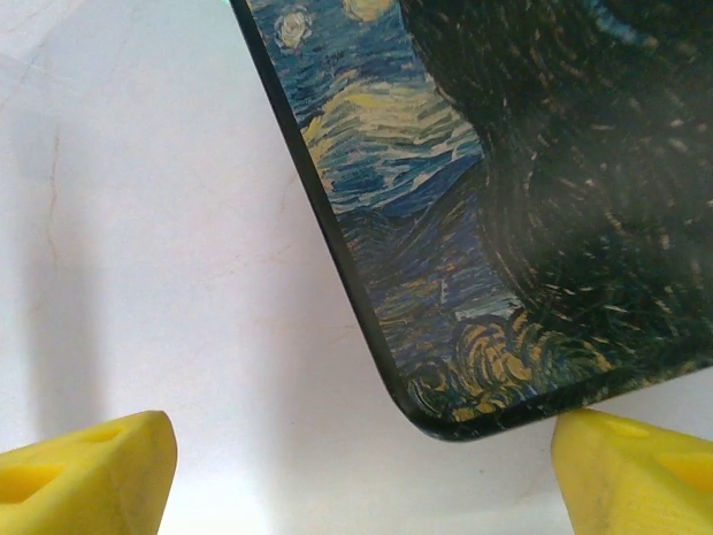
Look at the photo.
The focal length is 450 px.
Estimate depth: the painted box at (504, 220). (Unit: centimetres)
9.2 centimetres
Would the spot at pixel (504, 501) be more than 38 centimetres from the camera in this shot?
no
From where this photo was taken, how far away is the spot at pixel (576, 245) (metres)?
0.087 metres
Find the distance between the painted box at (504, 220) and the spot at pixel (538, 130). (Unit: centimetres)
1.9 centimetres
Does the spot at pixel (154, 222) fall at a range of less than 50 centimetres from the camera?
yes
